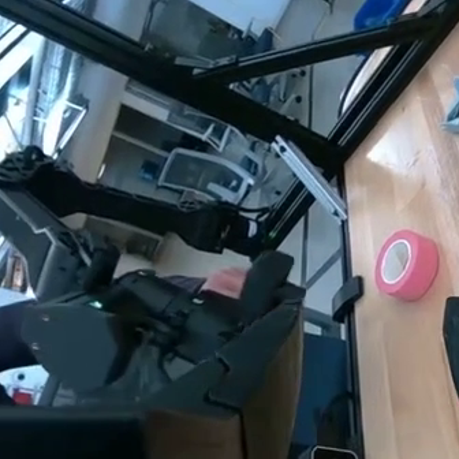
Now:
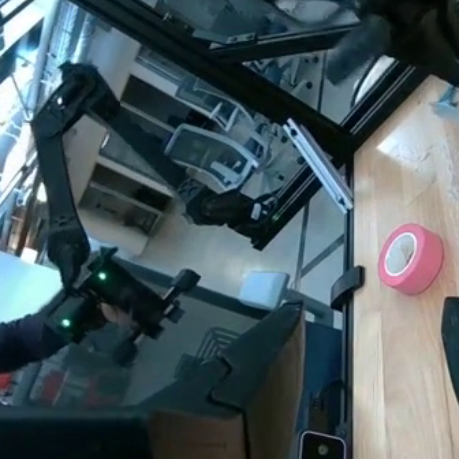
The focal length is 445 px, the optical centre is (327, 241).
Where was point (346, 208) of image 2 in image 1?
[340, 219]
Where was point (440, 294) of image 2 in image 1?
[438, 298]
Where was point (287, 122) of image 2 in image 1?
[275, 139]
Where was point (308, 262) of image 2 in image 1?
[311, 276]
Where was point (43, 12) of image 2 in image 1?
[31, 51]
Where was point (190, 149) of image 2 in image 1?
[186, 172]
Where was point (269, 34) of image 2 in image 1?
[251, 55]
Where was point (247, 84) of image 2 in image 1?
[235, 105]
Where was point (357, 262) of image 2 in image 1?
[355, 272]
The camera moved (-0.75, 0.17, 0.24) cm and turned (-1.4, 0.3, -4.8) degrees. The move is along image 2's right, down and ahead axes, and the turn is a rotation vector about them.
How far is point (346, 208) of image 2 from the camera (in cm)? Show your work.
In image 1: (340, 219)
Lens distortion: small
With the camera's turn undone = (340, 219) rotated by (1.4, -0.3, 4.8) degrees = (340, 209)
Disparity in x = 340 - 346 = -6 px, too small to triangulate
Depth ~ 59.0 cm
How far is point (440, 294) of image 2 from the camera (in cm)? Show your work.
In image 1: (438, 298)
Lens distortion: small
With the camera's turn undone = (438, 298) rotated by (1.4, -0.3, 4.8) degrees = (431, 296)
Disparity in x = 431 - 440 = -9 px, too small to triangulate
Depth ~ 37.3 cm
